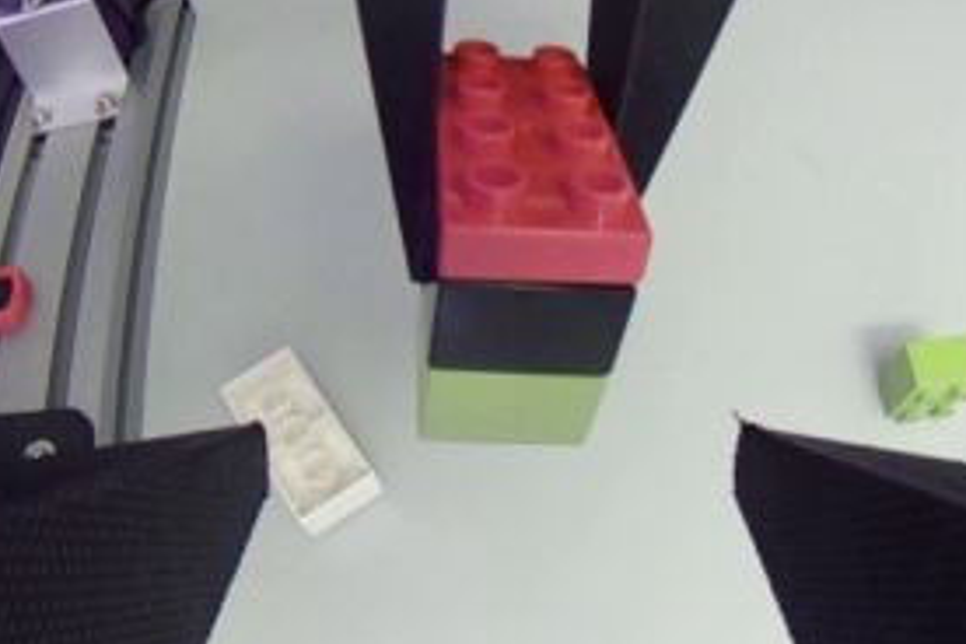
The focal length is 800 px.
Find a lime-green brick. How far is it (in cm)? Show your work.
Pixel: (516, 393)
Opposite edges: (423, 402), (598, 413)
Apparent size = sqrt((598 - 423)^2 + (413 - 402)^2) = 175 px
True size ≈ 3.1 cm
Depth = focal length * true size / apparent size = 800 * 3.1 / 175 = 14.2 cm
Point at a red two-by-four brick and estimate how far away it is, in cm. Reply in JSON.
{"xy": [544, 169], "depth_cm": 12.8}
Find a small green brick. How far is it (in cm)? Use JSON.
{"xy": [932, 379], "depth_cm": 26.5}
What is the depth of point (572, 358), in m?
0.129
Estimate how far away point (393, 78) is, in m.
0.138
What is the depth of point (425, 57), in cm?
13.7
